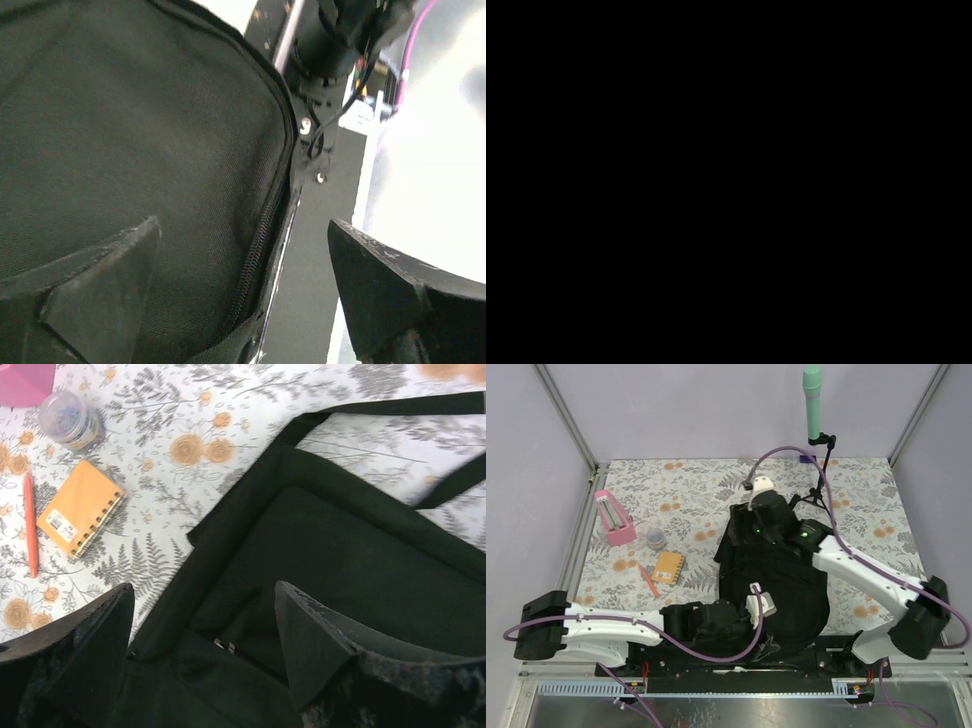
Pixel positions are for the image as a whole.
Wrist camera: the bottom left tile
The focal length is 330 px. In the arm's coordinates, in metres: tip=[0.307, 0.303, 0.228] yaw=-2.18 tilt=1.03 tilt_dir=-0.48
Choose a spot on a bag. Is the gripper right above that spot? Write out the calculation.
Bag: at (366, 561)
Going straight down, the gripper lands at: (234, 592)
Gap right in the image ≈ 0.096 m
Gap up in the image ≈ 0.022 m
Image right, in the arm's axes = (cos(yaw), sin(yaw)) = (cos(-2.18), sin(-2.18)) = (-0.572, -0.820)
Image up, in the arm's axes = (-sin(yaw), cos(yaw)) = (0.820, -0.572)
Move = gap right × image right + gap up × image up = 0.096 × (-0.572, -0.820) + 0.022 × (0.820, -0.572) = (-0.037, -0.091) m
Target = tip + move = (0.307, 0.303) + (-0.037, -0.091) = (0.270, 0.212) m
Length of the move = √((-0.037)² + (-0.091)²) = 0.098 m
Lined up (within 0.02 m)? 0.098 ≥ 0.02, so no
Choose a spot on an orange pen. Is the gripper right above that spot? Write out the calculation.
Orange pen: at (30, 523)
Going straight down, the gripper lands at: (234, 592)
Gap right in the image ≈ -0.284 m
Gap up in the image ≈ 0.094 m
Image right, in the arm's axes = (cos(yaw), sin(yaw)) = (cos(-2.18), sin(-2.18)) = (-0.572, -0.820)
Image up, in the arm's axes = (-sin(yaw), cos(yaw)) = (0.820, -0.572)
Move = gap right × image right + gap up × image up = -0.284 × (-0.572, -0.820) + 0.094 × (0.820, -0.572) = (0.240, 0.179) m
Target = tip + move = (0.307, 0.303) + (0.240, 0.179) = (0.547, 0.482) m
Length of the move = √(0.240² + 0.179²) = 0.299 m
Lined up (within 0.02 m)? 0.299 ≥ 0.02, so no
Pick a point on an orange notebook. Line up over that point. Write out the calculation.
Orange notebook: at (81, 508)
Going straight down, the gripper lands at: (234, 592)
Gap right in the image ≈ -0.205 m
Gap up in the image ≈ 0.107 m
Image right, in the arm's axes = (cos(yaw), sin(yaw)) = (cos(-2.18), sin(-2.18)) = (-0.572, -0.820)
Image up, in the arm's axes = (-sin(yaw), cos(yaw)) = (0.820, -0.572)
Move = gap right × image right + gap up × image up = -0.205 × (-0.572, -0.820) + 0.107 × (0.820, -0.572) = (0.205, 0.107) m
Target = tip + move = (0.307, 0.303) + (0.205, 0.107) = (0.512, 0.410) m
Length of the move = √(0.205² + 0.107²) = 0.231 m
Lined up before the move (within 0.02 m)? 0.231 ≥ 0.02, so no
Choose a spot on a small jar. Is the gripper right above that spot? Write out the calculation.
Small jar: at (67, 421)
Going straight down, the gripper lands at: (234, 592)
Gap right in the image ≈ -0.198 m
Gap up in the image ≈ 0.197 m
Image right, in the arm's axes = (cos(yaw), sin(yaw)) = (cos(-2.18), sin(-2.18)) = (-0.572, -0.820)
Image up, in the arm's axes = (-sin(yaw), cos(yaw)) = (0.820, -0.572)
Move = gap right × image right + gap up × image up = -0.198 × (-0.572, -0.820) + 0.197 × (0.820, -0.572) = (0.275, 0.050) m
Target = tip + move = (0.307, 0.303) + (0.275, 0.050) = (0.582, 0.353) m
Length of the move = √(0.275² + 0.050²) = 0.280 m
Lined up (within 0.02 m)? 0.280 ≥ 0.02, so no
